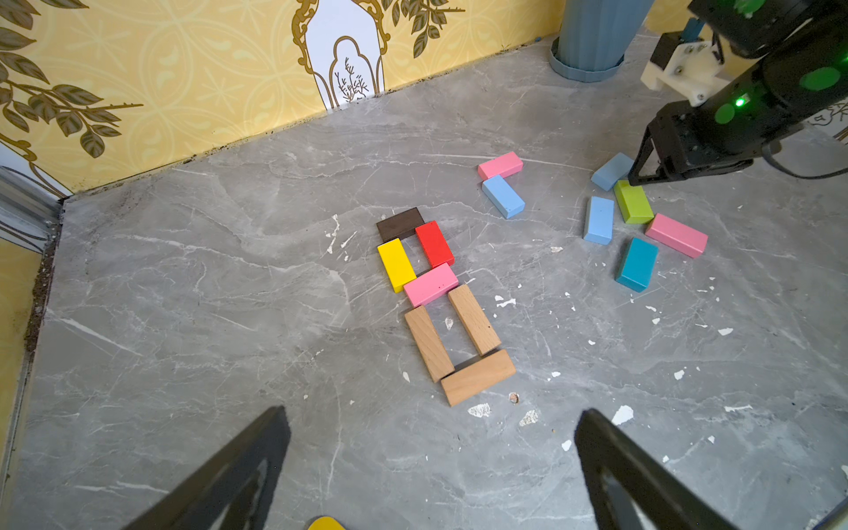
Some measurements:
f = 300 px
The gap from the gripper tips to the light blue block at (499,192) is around 14.0 in.
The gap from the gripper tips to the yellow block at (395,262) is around 10.9 in.
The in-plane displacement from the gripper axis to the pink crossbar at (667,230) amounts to 11.7 in right and 2.0 in down.
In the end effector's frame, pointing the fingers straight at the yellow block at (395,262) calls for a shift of 1.5 in left and 3.3 in down.
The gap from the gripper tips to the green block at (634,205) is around 16.1 in.
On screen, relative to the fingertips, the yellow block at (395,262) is higher.
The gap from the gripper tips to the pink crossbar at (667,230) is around 16.1 in.
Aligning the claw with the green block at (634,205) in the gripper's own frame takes 10.6 in right and 1.2 in down.
